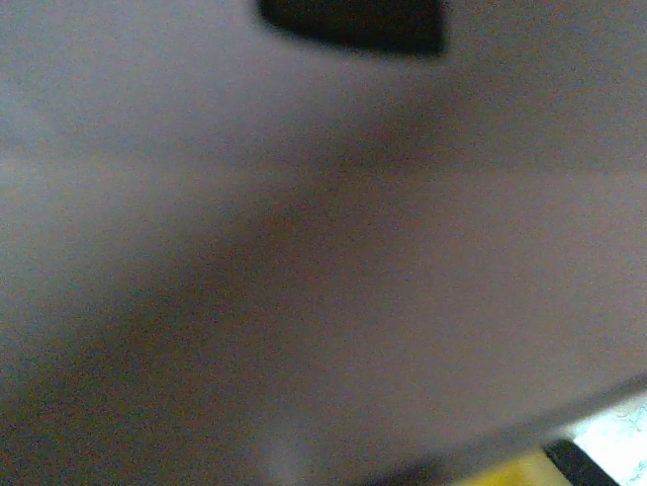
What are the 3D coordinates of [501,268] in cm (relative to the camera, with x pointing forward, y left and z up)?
(10.7, -4.8, -0.7)

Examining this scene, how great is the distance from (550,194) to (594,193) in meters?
0.013

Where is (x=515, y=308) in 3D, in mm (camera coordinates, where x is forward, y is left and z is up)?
(107, -51, -18)

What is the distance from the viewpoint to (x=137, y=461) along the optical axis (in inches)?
3.23

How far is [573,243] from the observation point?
109 mm

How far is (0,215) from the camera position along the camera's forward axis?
0.229 feet

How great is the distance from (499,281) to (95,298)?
0.320ft

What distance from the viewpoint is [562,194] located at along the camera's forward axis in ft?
0.353

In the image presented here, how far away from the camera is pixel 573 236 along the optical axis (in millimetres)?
109

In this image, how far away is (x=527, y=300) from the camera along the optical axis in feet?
0.352

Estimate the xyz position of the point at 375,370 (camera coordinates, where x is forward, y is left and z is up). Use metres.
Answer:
(0.095, -0.012, -0.031)

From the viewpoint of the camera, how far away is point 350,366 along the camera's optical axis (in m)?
0.094

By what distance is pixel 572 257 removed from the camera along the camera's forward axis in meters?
0.109

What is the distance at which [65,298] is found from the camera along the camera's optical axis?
0.249 ft
